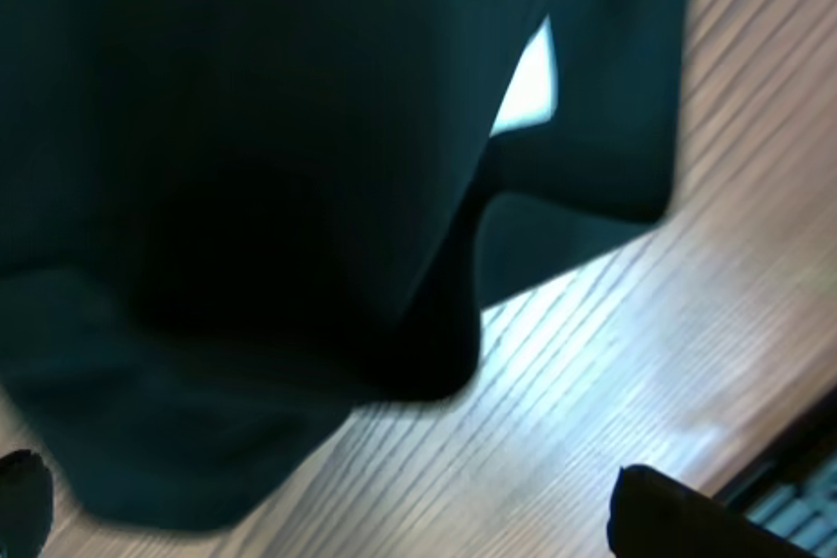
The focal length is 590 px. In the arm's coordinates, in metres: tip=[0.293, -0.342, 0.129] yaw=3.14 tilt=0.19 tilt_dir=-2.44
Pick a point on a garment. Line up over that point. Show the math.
Garment: pixel (218, 203)
Where the gripper would land: (282, 257)
Gap right in the picture ≈ -0.022 m
Gap up in the picture ≈ 0.019 m
Picture right, in the arm's axes = (cos(yaw), sin(yaw)) = (cos(3.14), sin(3.14)) = (-1.000, 0.002)
Picture up, in the arm's axes = (-sin(yaw), cos(yaw)) = (-0.002, -1.000)
Move = gap right × picture right + gap up × picture up = -0.022 × (-1.000, 0.002) + 0.019 × (-0.002, -1.000) = (0.022, -0.019) m
Target = tip + move = (0.293, -0.342) + (0.022, -0.019) = (0.315, -0.361) m
Length of the move = √(0.022² + (-0.019)²) = 0.029 m
Lined up before the move (within 0.02 m)? 0.029 ≥ 0.02, so no
